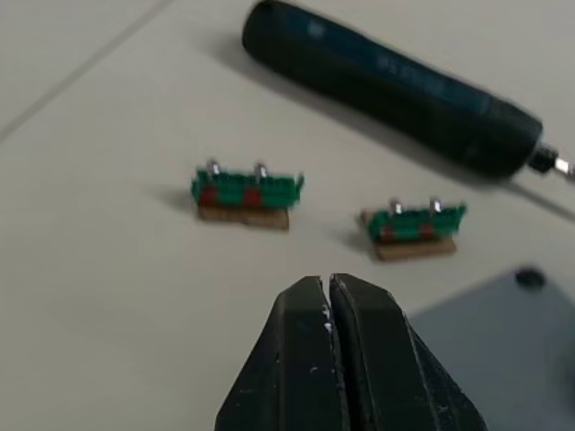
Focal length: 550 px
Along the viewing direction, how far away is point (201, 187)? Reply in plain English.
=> In this image, the depth of point (201, 187) is roughly 228 mm.
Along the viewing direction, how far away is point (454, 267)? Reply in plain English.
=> In this image, the depth of point (454, 267) is roughly 260 mm.
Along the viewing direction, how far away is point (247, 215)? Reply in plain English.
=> In this image, the depth of point (247, 215) is roughly 239 mm.
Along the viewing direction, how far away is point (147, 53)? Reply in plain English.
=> In this image, the depth of point (147, 53) is roughly 295 mm.
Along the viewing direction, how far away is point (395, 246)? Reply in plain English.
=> In this image, the depth of point (395, 246) is roughly 253 mm.
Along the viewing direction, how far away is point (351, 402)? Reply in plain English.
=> In this image, the depth of point (351, 402) is roughly 65 mm.
